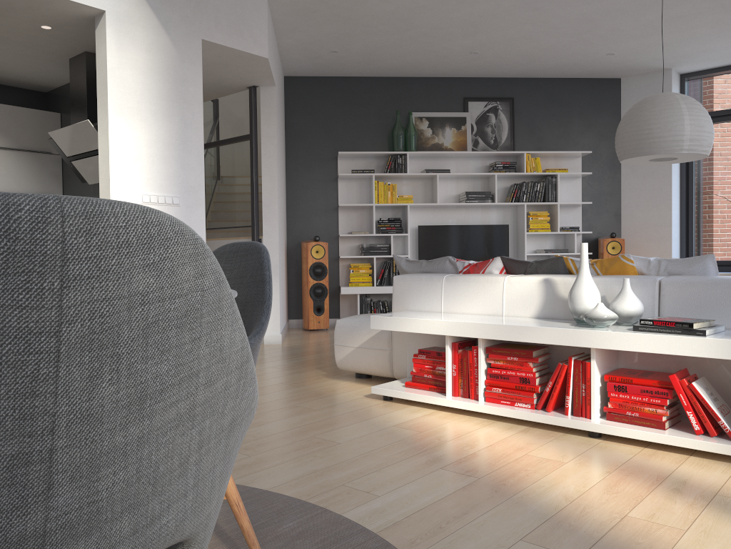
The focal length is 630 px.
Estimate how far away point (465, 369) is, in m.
3.473
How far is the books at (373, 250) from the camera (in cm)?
751.5
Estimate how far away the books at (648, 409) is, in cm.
288.7
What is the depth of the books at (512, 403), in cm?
328.6
